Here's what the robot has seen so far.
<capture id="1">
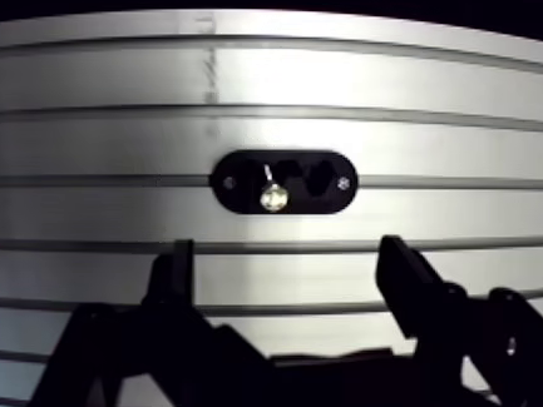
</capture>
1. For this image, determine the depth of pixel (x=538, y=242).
around 15.4 inches
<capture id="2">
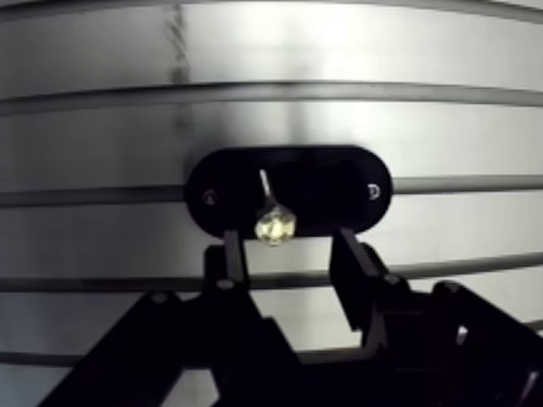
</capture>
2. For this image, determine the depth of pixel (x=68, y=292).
around 9.7 inches
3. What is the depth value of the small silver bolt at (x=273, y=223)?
around 7.8 inches
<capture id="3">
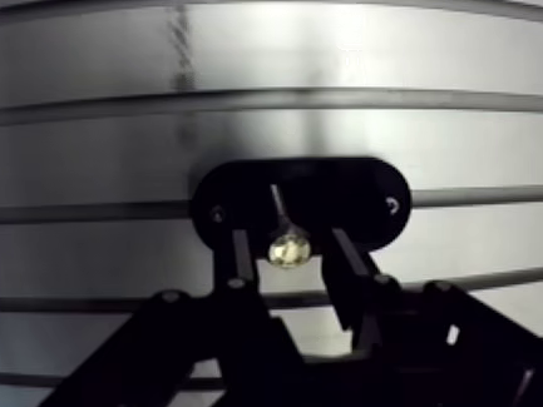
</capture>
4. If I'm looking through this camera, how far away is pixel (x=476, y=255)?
around 9.8 inches
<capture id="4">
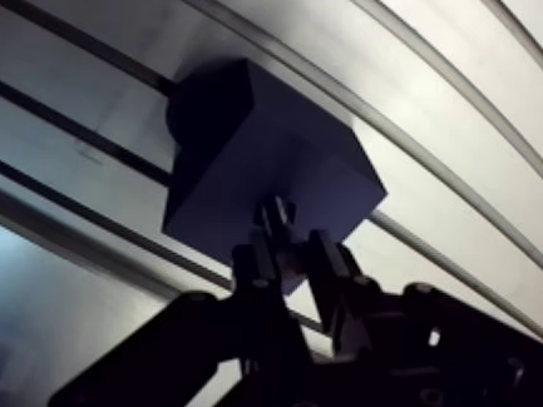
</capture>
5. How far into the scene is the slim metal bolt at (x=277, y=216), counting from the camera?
around 7.8 inches
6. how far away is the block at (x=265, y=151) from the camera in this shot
around 7.8 inches
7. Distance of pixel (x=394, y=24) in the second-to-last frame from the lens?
around 8.4 inches
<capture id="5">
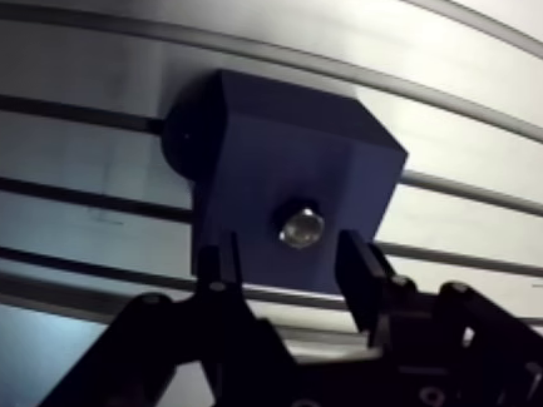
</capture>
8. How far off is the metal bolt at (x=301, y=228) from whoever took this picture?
around 7.4 inches
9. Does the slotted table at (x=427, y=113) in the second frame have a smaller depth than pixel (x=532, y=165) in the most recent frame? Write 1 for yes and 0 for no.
1
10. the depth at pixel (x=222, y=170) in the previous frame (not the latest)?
around 7.9 inches
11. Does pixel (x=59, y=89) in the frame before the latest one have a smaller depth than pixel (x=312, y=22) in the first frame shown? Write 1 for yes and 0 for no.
1
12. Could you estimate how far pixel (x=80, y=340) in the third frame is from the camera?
around 9.2 inches
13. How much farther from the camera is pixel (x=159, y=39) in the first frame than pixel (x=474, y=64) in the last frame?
3.1 inches
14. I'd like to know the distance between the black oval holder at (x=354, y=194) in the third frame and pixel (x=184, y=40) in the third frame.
around 4.0 inches
